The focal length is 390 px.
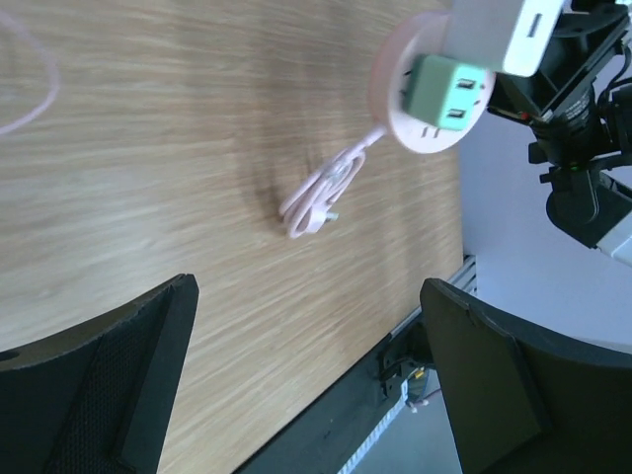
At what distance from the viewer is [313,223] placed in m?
0.337

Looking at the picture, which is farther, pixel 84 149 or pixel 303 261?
pixel 303 261

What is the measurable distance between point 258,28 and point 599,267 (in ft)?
2.300

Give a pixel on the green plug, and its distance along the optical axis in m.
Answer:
(449, 91), 0.237 m

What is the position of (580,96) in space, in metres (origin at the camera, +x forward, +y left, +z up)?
(0.333, -0.228, 0.124)

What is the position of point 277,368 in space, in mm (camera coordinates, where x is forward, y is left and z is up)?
(376, 38, -126)

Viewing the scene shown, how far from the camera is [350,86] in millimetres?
444

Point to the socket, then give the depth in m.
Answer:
[393,61], 0.258 m

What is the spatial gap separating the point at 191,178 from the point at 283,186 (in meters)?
0.101

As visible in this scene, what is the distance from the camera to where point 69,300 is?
232mm

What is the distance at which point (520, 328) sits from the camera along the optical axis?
3.58 inches

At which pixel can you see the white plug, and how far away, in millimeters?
[499,25], 226 millimeters

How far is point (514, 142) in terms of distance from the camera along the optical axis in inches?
27.65

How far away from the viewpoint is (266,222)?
0.354m

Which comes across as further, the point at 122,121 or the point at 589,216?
the point at 589,216

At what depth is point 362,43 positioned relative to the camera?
461mm

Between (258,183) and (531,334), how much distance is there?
0.936 feet

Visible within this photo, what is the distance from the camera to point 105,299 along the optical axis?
0.813 ft

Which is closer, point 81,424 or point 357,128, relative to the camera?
point 81,424

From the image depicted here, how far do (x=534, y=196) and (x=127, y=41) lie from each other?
2.308 feet
